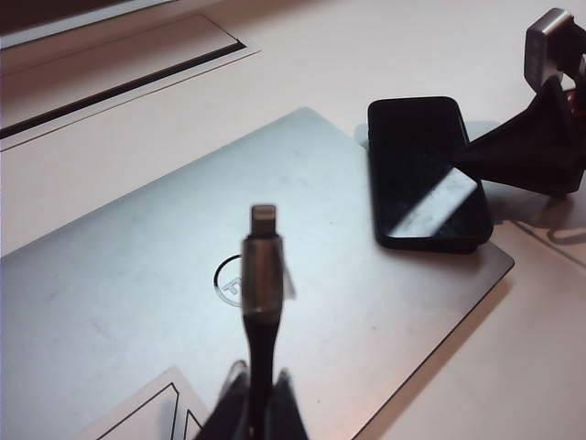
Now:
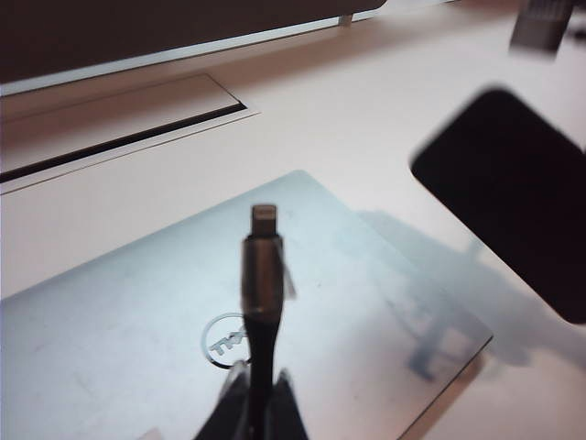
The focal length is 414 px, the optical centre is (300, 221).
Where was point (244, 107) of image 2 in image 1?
[244, 46]
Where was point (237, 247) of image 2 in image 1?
[244, 189]
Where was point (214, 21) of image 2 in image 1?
out of view
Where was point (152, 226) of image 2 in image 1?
[157, 174]
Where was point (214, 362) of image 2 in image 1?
[228, 301]
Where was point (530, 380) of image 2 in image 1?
[554, 305]
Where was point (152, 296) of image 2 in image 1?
[161, 241]
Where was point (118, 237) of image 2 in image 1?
[123, 187]
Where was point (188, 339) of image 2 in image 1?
[200, 281]
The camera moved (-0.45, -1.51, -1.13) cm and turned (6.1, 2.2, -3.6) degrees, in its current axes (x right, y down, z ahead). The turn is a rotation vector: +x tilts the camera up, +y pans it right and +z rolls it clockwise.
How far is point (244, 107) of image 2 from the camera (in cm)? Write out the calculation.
Match in image 1: (244, 46)
Lens distortion: small
Corrected for the turn = (244, 46) rotated by (-6.1, -2.2, 3.6) degrees = (240, 92)
Disparity in y = 92 − 107 = -15 px
Pixels from centre = 92 − 221 = -129 px
Depth = (focal length × move down − pixels from centre × move ahead) / disparity = (414 × (-1.51) − (-129) × (-1.13)) / (-15) = (-625.14 − 145.77) / (-15) = -770.91 / (-15) = 51.4 cm
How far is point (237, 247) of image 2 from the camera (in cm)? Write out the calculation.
Match in image 1: (244, 189)
Lens distortion: small
Corrected for the turn = (244, 189) rotated by (-6.1, -2.2, 3.6) degrees = (229, 229)
Disparity in y = 229 − 247 = -18 px
Pixels from centre = 229 − 221 = 8 px
Depth = (focal length × move down − pixels from centre × move ahead) / disparity = (414 × (-1.51) − 8 × (-1.13)) / (-18) = (-625.14 − (-9.04)) / (-18) = -616.1 / (-18) = 34.2 cm
